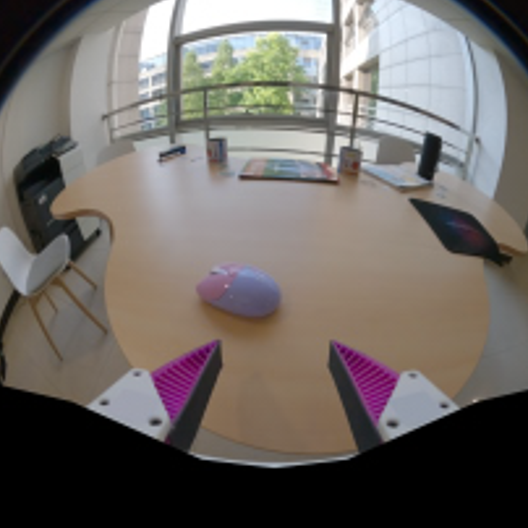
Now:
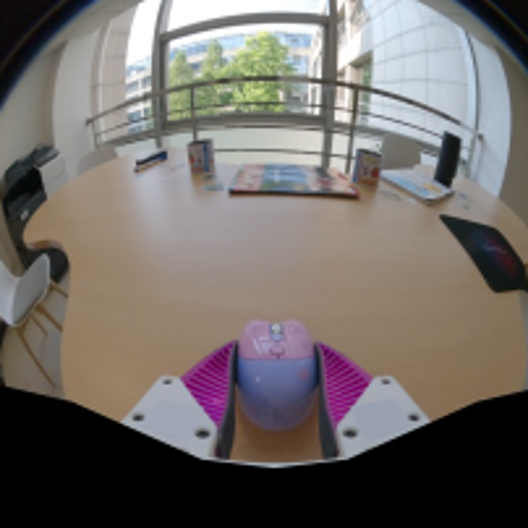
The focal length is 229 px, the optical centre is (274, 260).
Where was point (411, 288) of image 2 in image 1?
[366, 237]
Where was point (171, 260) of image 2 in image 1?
[197, 216]
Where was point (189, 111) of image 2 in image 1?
[202, 111]
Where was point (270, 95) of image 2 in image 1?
[280, 97]
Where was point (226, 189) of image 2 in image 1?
[236, 175]
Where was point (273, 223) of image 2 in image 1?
[270, 197]
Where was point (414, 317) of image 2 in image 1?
[364, 252]
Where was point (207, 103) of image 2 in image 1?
[219, 104]
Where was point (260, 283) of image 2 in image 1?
[257, 228]
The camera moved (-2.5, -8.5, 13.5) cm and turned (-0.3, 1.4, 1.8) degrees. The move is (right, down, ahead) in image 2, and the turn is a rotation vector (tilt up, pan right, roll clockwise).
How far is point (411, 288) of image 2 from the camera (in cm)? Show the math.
Same point in image 1: (366, 237)
Lens distortion: too large to triangulate
Depth ≈ 25.9 cm
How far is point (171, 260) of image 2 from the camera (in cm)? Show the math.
Same point in image 1: (197, 216)
Lens distortion: too large to triangulate
Depth ≈ 29.2 cm
